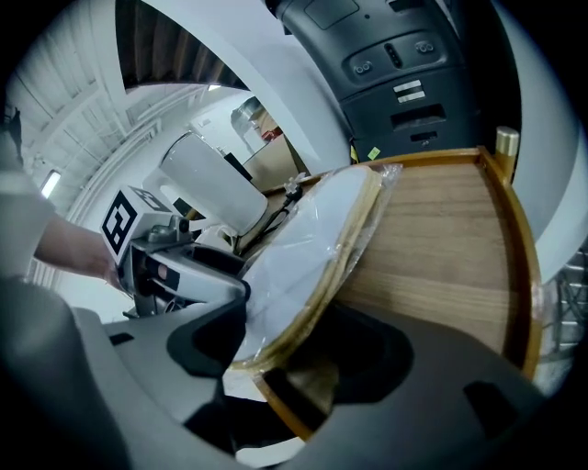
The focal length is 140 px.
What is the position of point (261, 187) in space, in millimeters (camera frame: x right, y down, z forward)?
(-173, -310, 883)

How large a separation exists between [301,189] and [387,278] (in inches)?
8.68

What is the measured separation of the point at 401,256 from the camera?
9.5 cm

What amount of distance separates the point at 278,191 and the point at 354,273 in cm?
29.0

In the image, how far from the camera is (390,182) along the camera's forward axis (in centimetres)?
13.9

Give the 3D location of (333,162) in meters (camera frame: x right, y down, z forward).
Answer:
(0.228, -0.362, 0.637)

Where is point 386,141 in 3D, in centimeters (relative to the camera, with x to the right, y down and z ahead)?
(39.1, -36.9, 42.3)

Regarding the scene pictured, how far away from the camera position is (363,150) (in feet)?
1.72

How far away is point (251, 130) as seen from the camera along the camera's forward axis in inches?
43.33

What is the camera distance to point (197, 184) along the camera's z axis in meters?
0.26

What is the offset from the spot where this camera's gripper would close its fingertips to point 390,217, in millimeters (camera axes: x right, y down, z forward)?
(110, -71, 13)

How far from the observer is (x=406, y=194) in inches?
4.68

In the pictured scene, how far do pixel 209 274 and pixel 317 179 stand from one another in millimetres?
227

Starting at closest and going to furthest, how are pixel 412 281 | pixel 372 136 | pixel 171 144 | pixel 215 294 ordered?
pixel 412 281 → pixel 215 294 → pixel 171 144 → pixel 372 136

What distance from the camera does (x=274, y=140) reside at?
23.97 inches

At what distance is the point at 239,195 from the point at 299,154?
0.44 metres

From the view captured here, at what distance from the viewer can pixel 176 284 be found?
0.341 ft

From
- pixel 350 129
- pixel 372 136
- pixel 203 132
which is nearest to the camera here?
pixel 372 136

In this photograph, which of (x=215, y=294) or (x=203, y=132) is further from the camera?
(x=203, y=132)

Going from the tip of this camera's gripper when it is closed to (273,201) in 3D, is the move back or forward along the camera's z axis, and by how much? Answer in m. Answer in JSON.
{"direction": "forward", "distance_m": 0.239}

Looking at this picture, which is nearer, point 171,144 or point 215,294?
point 215,294

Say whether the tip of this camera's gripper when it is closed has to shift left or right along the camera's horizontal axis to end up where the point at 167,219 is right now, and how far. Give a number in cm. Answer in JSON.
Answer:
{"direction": "left", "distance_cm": 14.7}

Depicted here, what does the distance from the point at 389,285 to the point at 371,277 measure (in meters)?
0.02

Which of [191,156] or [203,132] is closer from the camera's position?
[191,156]

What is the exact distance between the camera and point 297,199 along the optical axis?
0.27 metres

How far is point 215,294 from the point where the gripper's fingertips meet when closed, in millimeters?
56

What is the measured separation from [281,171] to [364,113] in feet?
1.51
